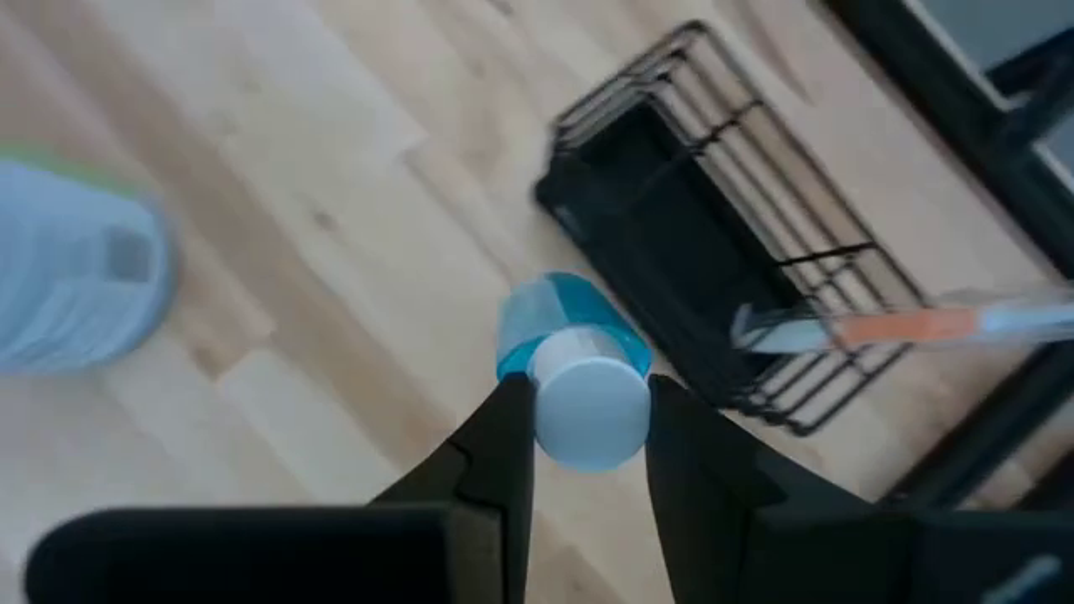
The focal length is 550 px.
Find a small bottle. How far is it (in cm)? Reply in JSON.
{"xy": [88, 257], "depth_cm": 23.0}
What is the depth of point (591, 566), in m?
0.296
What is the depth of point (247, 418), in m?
0.291
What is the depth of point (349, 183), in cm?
29.9
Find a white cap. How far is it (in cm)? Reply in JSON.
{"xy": [591, 386], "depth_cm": 9.6}
